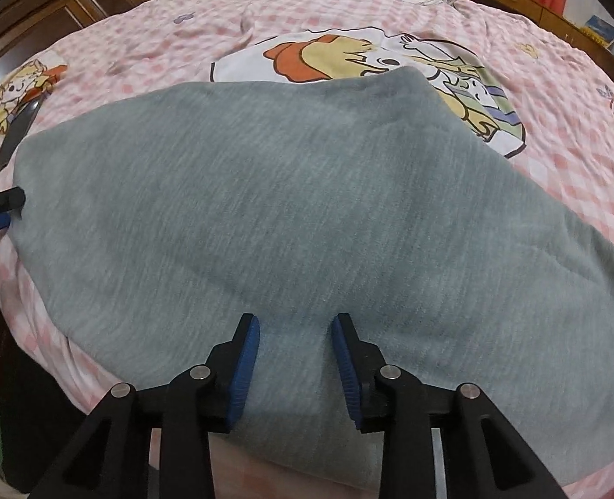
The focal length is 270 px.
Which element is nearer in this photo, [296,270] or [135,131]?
[296,270]

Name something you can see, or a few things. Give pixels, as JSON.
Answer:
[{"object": "pink checked bedspread", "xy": [560, 185]}]

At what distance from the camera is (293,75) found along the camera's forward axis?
188 mm

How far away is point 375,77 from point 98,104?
30.1cm

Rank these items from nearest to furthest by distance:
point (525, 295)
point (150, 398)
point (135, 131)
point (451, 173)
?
point (150, 398) → point (525, 295) → point (451, 173) → point (135, 131)

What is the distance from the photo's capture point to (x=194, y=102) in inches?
5.62

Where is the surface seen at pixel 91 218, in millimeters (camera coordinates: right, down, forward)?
(-134, -20, 128)

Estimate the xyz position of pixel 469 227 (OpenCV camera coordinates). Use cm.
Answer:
(7.5, -1.0, 10.7)

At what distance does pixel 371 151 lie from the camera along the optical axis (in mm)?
127

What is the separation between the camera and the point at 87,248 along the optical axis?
0.407 feet

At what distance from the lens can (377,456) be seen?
3.27 inches

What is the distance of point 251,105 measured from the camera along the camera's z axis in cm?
14.1

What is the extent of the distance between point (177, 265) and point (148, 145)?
0.266 ft

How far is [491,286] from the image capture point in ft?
0.32

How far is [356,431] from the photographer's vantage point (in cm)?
8.8

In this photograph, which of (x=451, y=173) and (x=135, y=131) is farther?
(x=135, y=131)

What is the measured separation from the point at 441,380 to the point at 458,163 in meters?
0.10

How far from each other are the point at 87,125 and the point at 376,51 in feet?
0.90
